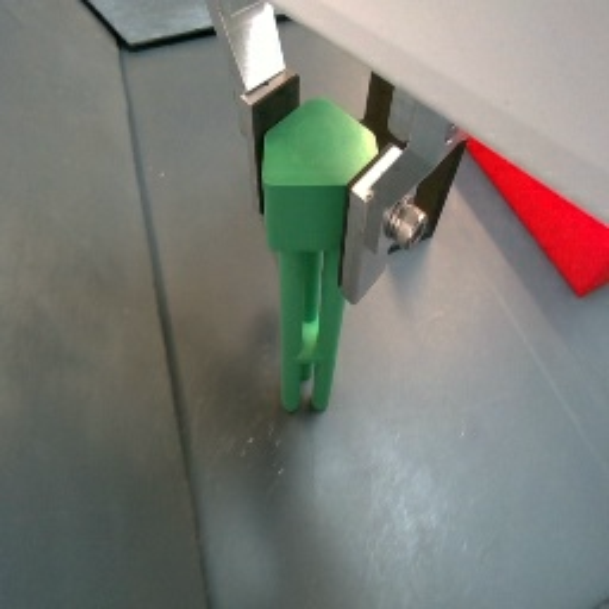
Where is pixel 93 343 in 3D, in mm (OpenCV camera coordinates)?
(-117, 17, 212)

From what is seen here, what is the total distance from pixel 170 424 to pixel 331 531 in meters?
0.11

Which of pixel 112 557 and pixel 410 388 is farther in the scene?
pixel 410 388

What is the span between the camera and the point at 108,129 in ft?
1.05

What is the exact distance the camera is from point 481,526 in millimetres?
219

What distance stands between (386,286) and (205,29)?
0.32 metres

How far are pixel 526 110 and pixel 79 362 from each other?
0.21 metres

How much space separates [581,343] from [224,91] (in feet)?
1.20

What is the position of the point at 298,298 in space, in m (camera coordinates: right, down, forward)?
(0.000, -0.002, 0.177)

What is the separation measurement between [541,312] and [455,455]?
12.1cm

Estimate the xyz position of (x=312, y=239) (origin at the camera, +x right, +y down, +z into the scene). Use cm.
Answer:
(0.6, -1.9, 14.2)

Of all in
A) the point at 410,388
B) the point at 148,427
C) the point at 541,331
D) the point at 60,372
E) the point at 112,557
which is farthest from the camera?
the point at 541,331

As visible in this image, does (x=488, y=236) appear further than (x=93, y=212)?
Yes

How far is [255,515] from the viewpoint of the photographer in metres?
0.22

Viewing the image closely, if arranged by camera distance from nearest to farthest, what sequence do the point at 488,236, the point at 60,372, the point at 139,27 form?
the point at 60,372 < the point at 488,236 < the point at 139,27

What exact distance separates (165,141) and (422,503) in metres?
0.32

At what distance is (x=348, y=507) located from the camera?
0.22m

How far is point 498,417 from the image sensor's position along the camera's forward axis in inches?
9.77

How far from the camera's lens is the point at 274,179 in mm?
127

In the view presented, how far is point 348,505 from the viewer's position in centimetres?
22.3

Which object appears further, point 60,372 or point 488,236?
point 488,236

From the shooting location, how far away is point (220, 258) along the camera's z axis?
0.30 meters

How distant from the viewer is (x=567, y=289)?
0.29 m
